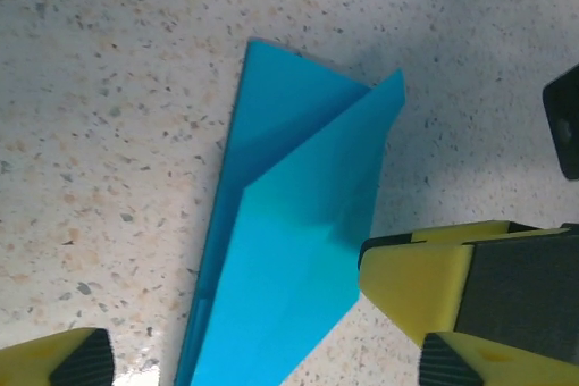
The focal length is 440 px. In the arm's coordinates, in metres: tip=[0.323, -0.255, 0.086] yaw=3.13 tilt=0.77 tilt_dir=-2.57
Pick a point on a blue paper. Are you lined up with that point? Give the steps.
Blue paper: pixel (301, 167)
Going straight down, the gripper lands at: (131, 275)
Gap right in the picture ≈ 0.063 m
Gap up in the picture ≈ 0.036 m
Picture right, in the arm's axes = (cos(yaw), sin(yaw)) = (cos(3.13), sin(3.13)) = (-1.000, 0.012)
Picture up, in the arm's axes = (-sin(yaw), cos(yaw)) = (-0.012, -1.000)
Move = gap right × picture right + gap up × picture up = 0.063 × (-1.000, 0.012) + 0.036 × (-0.012, -1.000) = (-0.063, -0.035) m
Goal = tip + move = (0.323, -0.255) + (-0.063, -0.035) = (0.260, -0.290) m
Length of the move = √((-0.063)² + (-0.035)²) = 0.072 m
Lined up (within 0.02 m)? 0.072 ≥ 0.02, so no
